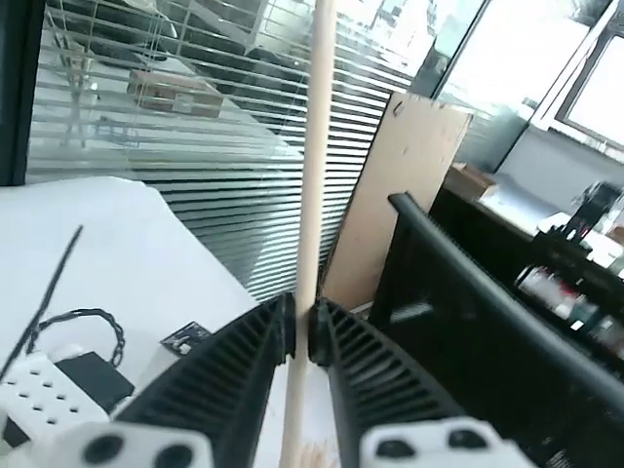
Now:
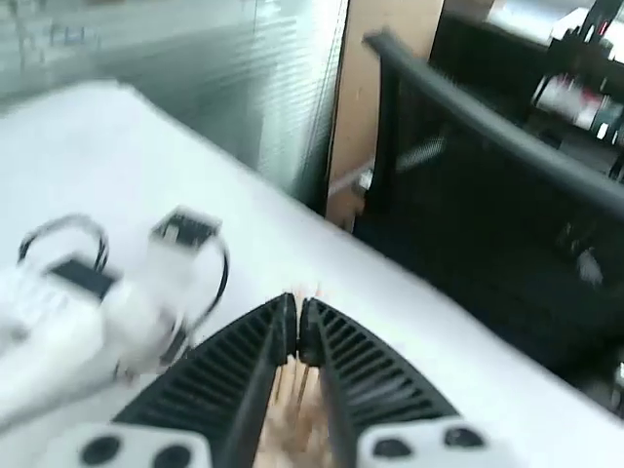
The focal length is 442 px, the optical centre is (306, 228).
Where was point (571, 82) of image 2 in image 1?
[552, 275]
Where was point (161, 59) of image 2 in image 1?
[188, 171]
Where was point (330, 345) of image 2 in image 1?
on the gripper
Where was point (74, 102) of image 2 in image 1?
[98, 190]
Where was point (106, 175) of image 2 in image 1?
[110, 264]
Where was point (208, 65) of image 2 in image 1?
[228, 186]
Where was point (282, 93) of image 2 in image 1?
[286, 224]
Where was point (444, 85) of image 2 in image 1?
[453, 249]
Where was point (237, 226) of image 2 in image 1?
hidden
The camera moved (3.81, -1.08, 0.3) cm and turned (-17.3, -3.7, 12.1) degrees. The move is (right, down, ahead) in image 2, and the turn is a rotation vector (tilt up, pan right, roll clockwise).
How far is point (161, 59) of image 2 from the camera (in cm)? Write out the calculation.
In image 1: (188, 171)
Lens distortion: small
Without the rotation = (188, 171) rotated by (17.3, 3.7, -12.1) degrees = (185, 54)
Parallax in x = 185 - 161 = 24 px
Pixels from centre = 185 - 306 = -121 px
Depth = (focal length × move right - pixels from centre × move ahead) / parallax = (442 × 3.81 - (-121) × 0.3) / 24 = (1684.02 - (-36.3)) / 24 = 1720.32 / 24 = 71.7 cm
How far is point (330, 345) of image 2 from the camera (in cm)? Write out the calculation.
In image 1: it moves with the camera, so can't triangulate
Depth ≈ 11.0 cm
